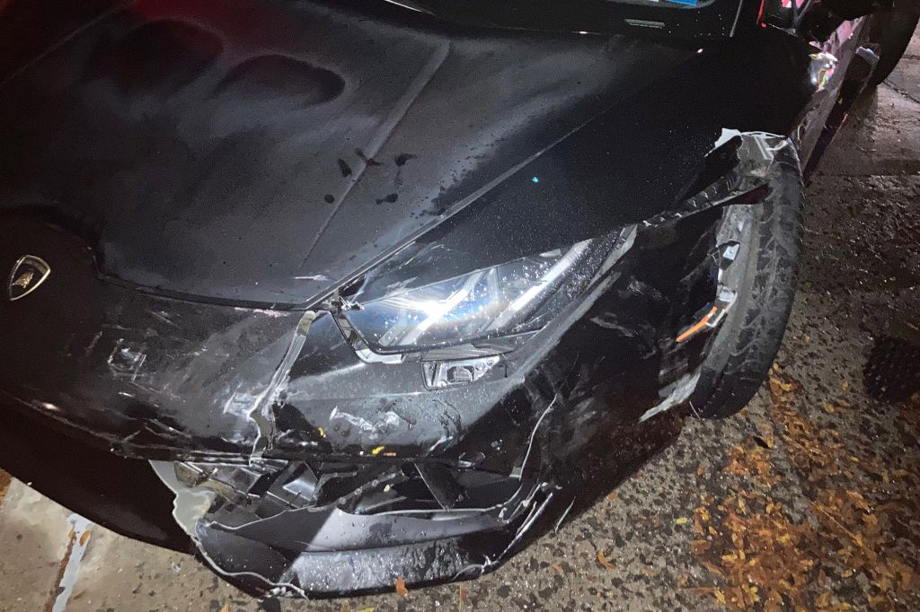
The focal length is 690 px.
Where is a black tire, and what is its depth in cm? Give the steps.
Location: (755, 309)
Endpoints: (718, 417), (797, 182)
Span in the image = √((797 - 718)² + (417 - 182)²) = 248 px
True span ≈ 53.1 cm
Distance = focal length · true span / span in the image = 690 · 53.1 / 248 = 147.7 cm
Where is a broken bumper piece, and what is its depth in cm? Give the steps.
Location: (352, 525)
Endpoints: (180, 521), (554, 518)
Span in the image = √((554 - 180)² + (521 - 518)²) = 374 px
True span ≈ 66.1 cm
Distance = focal length · true span / span in the image = 690 · 66.1 / 374 = 121.9 cm
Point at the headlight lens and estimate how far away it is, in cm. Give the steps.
Location: (478, 301)
Endpoints: (359, 335), (619, 235)
Span in the image = √((619 - 359)² + (335 - 235)²) = 279 px
True span ≈ 43.1 cm
Distance = focal length · true span / span in the image = 690 · 43.1 / 279 = 106.6 cm
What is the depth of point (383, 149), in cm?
117.4
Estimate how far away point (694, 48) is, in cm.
132.5
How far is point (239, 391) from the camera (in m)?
1.01
